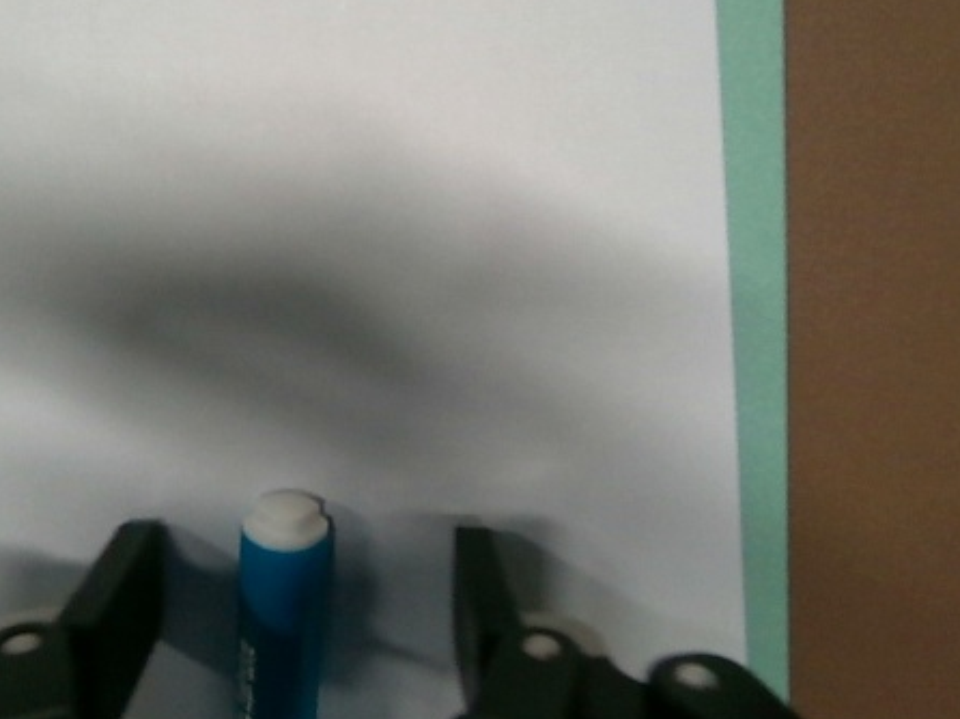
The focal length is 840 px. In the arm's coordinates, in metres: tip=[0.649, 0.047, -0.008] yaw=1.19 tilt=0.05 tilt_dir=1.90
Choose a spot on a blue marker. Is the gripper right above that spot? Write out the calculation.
Blue marker: pixel (287, 532)
Where the gripper would land: (312, 572)
Offset right in the image: about -0.003 m
Offset up in the image: about 0.014 m
Image right, in the arm's axes = (cos(yaw), sin(yaw)) = (cos(1.19), sin(1.19)) = (0.372, 0.928)
Image up, in the arm's axes = (-sin(yaw), cos(yaw)) = (-0.928, 0.372)
Move = offset right * image right + offset up * image up = -0.003 * (0.372, 0.928) + 0.014 * (-0.928, 0.372) = (-0.014, 0.002) m
New position = tip + move = (0.649, 0.047) + (-0.014, 0.002) = (0.635, 0.049) m
Distance to move = sqrt((-0.014)^2 + 0.002^2) = 0.014 m
Lined up (within 0.02 m)? 0.014 < 0.02, so yes
